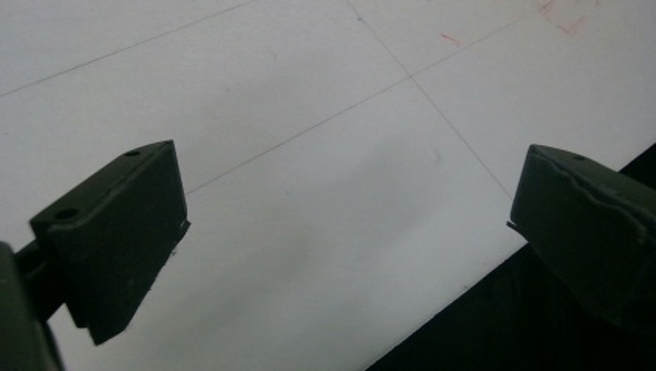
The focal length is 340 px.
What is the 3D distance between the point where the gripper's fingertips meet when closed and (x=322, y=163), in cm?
6.3

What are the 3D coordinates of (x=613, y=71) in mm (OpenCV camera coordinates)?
(182, -73, 213)

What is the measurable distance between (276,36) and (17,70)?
0.134 metres

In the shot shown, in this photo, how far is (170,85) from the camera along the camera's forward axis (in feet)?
0.580

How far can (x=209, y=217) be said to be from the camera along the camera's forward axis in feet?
0.507

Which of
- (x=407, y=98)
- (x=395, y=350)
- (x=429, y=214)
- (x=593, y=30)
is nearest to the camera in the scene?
(x=395, y=350)

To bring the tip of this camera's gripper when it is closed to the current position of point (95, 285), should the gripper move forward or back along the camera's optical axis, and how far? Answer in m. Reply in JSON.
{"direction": "back", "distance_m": 0.049}

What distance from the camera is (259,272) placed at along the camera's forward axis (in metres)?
0.148

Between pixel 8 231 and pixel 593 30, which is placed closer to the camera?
pixel 8 231

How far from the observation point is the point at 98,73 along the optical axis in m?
0.175

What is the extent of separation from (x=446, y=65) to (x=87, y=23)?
206 millimetres

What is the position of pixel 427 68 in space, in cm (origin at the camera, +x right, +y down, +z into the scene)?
(5.9, -6.9, 19.8)

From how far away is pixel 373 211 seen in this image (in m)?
0.164

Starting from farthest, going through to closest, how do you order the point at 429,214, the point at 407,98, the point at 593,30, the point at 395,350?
the point at 593,30
the point at 407,98
the point at 429,214
the point at 395,350

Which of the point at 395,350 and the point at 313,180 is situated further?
the point at 313,180

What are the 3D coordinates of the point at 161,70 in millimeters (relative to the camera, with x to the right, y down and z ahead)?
(-90, -62, 179)

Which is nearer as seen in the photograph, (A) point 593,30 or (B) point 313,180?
(B) point 313,180

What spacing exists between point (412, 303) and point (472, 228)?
0.049 metres

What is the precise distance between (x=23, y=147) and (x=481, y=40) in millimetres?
257

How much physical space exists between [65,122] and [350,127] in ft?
0.464

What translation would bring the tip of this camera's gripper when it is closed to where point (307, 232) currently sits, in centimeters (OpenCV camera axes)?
(-1.5, 2.6, 4.9)

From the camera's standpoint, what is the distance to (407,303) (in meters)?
0.150

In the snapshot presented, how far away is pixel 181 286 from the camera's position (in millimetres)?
143

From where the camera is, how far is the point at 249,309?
14.2cm

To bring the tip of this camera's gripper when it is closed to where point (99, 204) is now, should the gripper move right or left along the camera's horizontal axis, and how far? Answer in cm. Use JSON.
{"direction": "left", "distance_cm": 4.6}

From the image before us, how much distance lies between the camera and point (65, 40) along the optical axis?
180 mm

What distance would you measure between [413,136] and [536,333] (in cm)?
10.9
